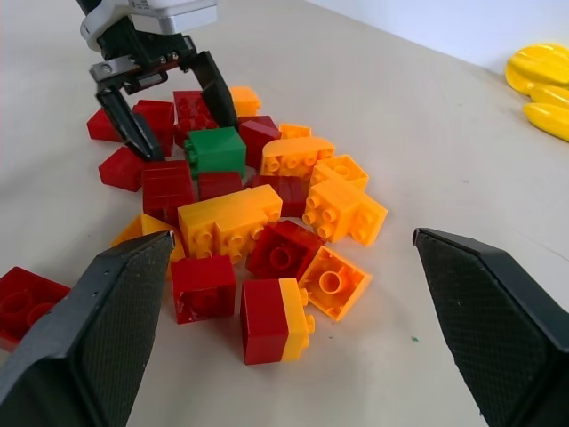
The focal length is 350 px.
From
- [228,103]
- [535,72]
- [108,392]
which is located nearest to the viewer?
[108,392]

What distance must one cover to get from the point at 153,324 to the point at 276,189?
173mm

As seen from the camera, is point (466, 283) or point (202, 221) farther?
point (202, 221)

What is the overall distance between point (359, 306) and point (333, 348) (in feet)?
0.105

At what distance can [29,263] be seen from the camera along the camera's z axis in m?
0.194

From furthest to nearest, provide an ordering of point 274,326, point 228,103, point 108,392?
point 228,103 > point 274,326 > point 108,392

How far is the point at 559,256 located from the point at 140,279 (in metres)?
0.300

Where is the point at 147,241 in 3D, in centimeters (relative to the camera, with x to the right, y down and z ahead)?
(-3.3, 0.7, 8.8)

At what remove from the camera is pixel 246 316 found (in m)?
0.160

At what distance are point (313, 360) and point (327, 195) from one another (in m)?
0.104

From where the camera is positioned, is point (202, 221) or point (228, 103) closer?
point (202, 221)

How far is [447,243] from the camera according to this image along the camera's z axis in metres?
0.086

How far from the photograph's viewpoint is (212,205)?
0.686ft

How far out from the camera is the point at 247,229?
20.6cm

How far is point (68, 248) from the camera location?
204 millimetres

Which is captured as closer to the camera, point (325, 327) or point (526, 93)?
point (325, 327)

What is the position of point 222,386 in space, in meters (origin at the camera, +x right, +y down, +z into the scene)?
(-0.026, 0.083, 0.165)

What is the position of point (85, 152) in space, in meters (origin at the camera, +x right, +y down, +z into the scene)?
(-0.150, -0.047, 0.269)

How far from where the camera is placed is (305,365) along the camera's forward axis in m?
0.178

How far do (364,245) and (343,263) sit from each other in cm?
5.0

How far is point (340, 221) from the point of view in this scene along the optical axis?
226 mm

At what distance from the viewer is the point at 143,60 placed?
0.744 feet

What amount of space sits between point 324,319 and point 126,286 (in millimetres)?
145
